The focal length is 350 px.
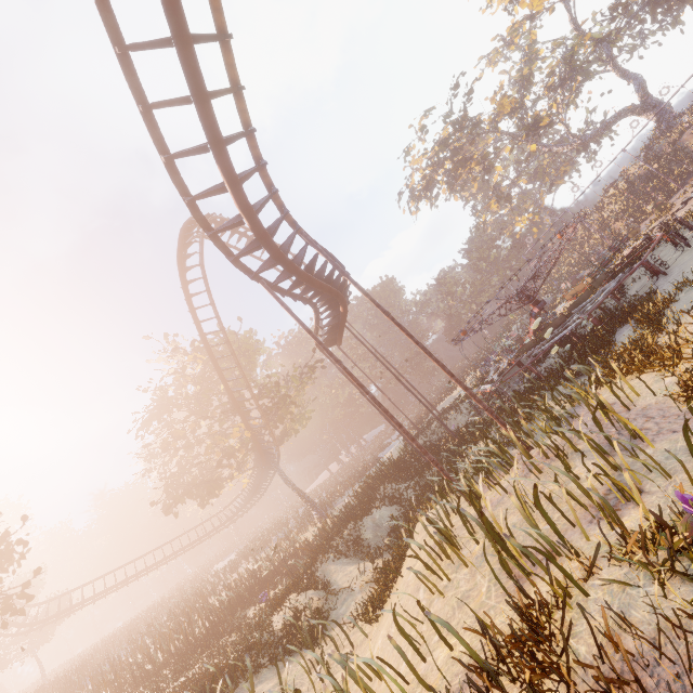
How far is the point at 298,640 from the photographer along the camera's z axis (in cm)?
1030

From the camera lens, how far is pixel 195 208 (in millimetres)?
8930

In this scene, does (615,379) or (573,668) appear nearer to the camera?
(573,668)

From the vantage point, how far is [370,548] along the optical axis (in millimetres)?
14523

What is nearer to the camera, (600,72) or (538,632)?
(538,632)

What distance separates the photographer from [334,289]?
45.7 ft

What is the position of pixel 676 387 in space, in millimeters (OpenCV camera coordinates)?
(6761, 833, 7105)

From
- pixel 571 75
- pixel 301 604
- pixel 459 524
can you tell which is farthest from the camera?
pixel 571 75

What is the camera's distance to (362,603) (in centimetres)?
1104

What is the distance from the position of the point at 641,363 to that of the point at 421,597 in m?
7.46

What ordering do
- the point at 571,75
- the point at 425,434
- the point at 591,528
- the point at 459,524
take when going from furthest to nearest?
the point at 571,75
the point at 425,434
the point at 459,524
the point at 591,528

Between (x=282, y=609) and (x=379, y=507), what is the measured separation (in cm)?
600

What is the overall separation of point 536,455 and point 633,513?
3647 mm

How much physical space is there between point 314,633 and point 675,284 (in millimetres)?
15610

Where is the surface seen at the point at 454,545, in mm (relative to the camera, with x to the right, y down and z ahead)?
(2170, 4003, 6980)

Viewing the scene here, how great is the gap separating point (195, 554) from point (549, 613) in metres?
87.6

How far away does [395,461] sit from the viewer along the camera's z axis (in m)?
21.2

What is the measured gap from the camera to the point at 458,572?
6379mm

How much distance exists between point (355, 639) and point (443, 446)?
42.6 ft

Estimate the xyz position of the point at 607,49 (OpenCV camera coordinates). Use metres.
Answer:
(30.09, -34.21, 39.88)

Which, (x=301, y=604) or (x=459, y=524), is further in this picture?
(x=301, y=604)

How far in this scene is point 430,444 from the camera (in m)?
24.2

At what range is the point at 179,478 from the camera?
27094 mm
